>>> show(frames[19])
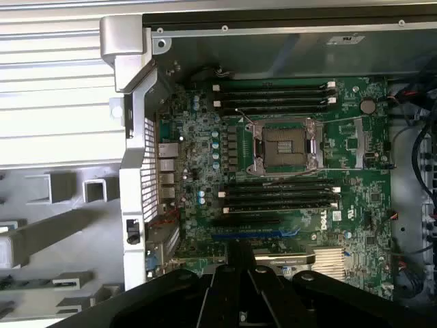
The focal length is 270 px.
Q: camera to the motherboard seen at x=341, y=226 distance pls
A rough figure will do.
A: 36 cm from the camera.
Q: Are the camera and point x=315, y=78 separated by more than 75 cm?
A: no
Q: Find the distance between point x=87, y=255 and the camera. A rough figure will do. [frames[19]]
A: 37 cm or so.
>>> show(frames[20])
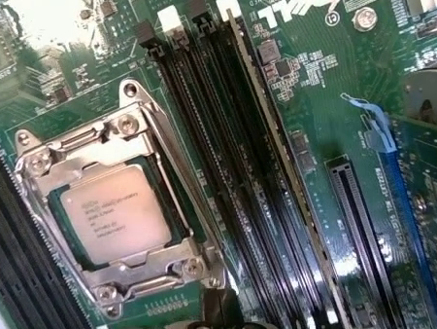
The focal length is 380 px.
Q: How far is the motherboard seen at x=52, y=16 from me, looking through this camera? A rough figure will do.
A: It's about 16 cm away.
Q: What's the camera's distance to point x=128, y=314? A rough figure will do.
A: 19 cm.
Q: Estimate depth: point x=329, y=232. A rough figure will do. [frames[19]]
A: Its depth is about 36 cm.
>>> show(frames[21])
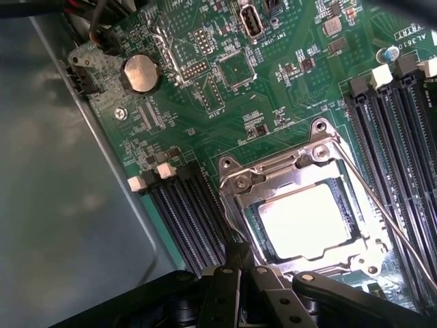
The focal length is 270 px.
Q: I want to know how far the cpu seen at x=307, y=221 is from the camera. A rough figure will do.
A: 15 cm from the camera.
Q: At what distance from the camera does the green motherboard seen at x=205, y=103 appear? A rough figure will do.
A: It's about 15 cm away.
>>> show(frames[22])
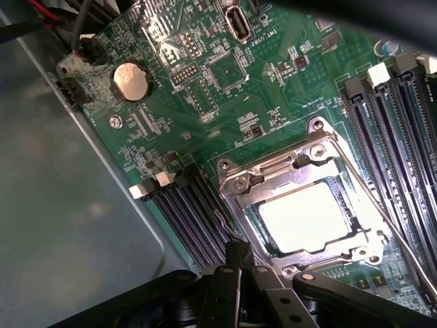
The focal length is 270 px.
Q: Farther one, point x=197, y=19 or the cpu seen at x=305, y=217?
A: The more distant is the cpu seen at x=305, y=217.
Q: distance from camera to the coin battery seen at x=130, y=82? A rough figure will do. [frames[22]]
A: It's 15 cm away.
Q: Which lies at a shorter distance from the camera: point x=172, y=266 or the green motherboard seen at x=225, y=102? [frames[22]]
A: The green motherboard seen at x=225, y=102 sits closer.
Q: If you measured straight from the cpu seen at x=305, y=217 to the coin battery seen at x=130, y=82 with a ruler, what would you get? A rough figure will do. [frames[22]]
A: Roughly 13 cm in a straight line.
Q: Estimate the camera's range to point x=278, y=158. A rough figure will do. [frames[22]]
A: Maybe 15 cm.
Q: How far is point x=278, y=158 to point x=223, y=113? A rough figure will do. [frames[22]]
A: 4 cm or so.
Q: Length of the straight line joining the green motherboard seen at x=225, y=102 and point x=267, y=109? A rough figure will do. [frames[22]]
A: About 2 cm apart.
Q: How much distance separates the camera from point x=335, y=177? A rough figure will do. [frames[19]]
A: The depth is 36 cm.
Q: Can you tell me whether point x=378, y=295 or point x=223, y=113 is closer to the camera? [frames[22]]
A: Point x=223, y=113 is closest.
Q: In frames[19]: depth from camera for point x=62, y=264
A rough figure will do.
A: About 37 cm from the camera.
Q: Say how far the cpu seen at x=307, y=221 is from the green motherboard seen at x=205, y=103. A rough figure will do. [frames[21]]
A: roughly 9 cm
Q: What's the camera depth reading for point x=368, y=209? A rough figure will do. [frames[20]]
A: 16 cm or so.
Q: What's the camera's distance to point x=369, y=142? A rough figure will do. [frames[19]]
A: Roughly 36 cm.
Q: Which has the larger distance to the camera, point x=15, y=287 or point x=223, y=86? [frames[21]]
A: It would be point x=223, y=86.
